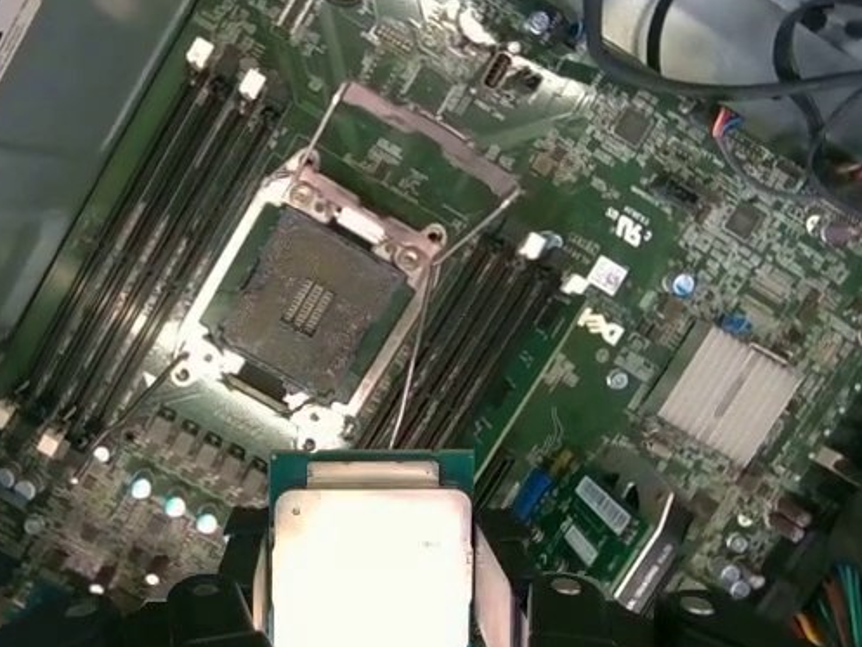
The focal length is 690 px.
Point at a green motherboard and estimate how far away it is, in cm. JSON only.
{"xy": [378, 221], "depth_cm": 25.0}
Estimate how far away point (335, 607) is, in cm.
14.2
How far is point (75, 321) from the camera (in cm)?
26.1
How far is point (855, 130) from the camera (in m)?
0.266
